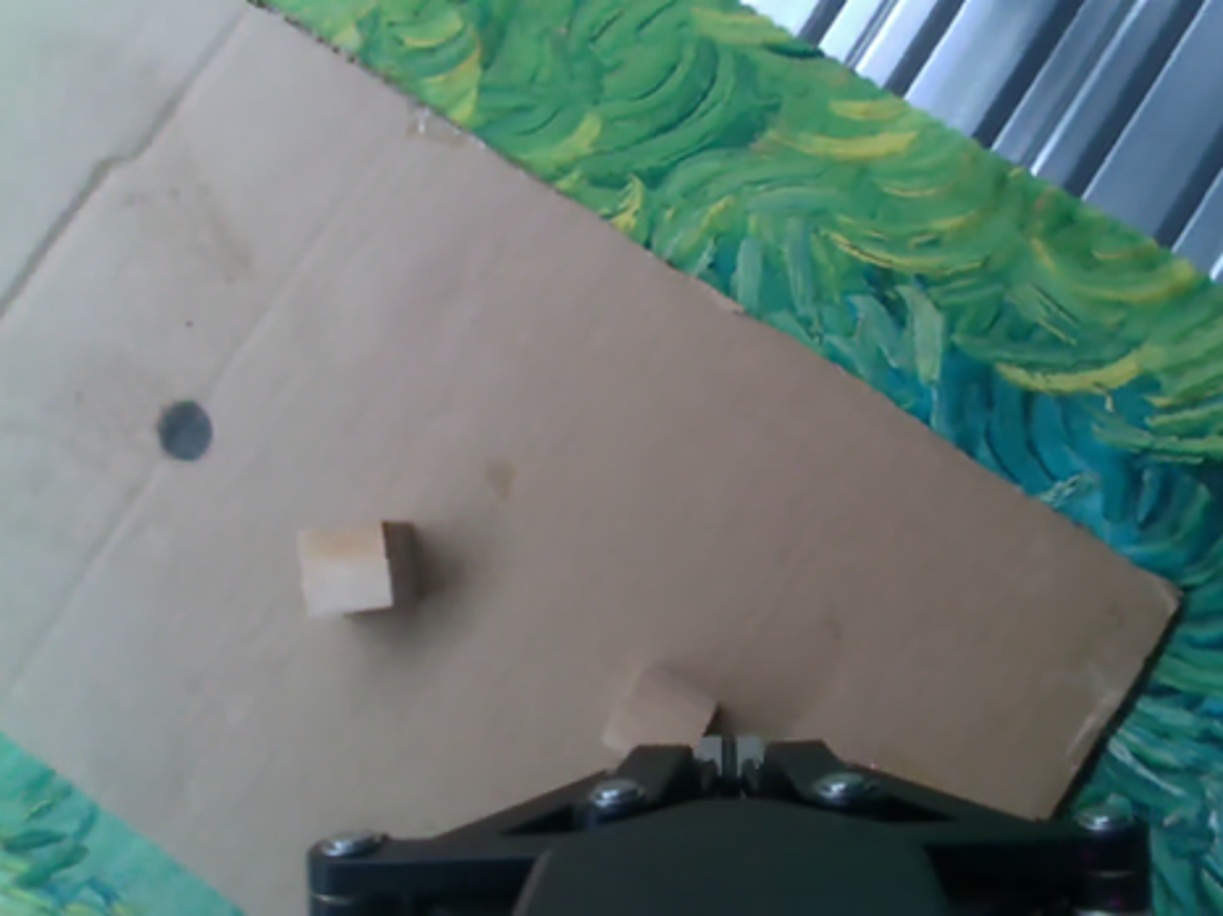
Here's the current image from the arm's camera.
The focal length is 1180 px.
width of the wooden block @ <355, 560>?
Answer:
0.037 m
